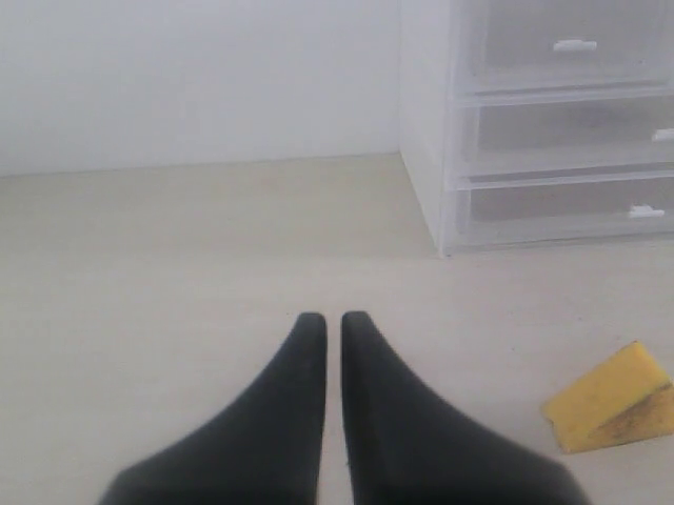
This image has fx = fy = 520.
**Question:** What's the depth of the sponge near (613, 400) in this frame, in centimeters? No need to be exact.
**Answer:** Approximately 30 centimeters.

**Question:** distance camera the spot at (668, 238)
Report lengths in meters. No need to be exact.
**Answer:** Approximately 0.48 meters.

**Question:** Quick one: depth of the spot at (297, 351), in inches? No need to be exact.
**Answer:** Approximately 4 inches.

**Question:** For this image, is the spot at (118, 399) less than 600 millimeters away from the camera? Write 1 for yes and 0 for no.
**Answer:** 1

